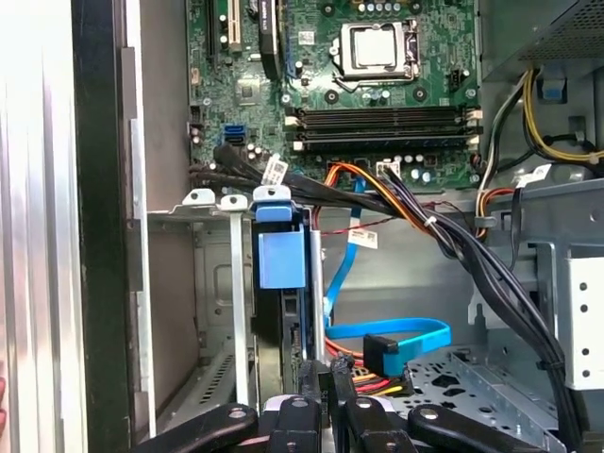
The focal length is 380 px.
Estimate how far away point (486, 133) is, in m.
0.320
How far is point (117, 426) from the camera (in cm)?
15.8
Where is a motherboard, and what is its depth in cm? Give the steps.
Location: (317, 84)
Opposite edges: (190, 96), (478, 96)
Span in pixels = 478 − 190 = 288 px
Physical span ≈ 24.2 cm
Distance from the camera = focal length × physical span ÷ span in pixels = 380 × 24.2 ÷ 288 = 31.9 cm
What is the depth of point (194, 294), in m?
0.323
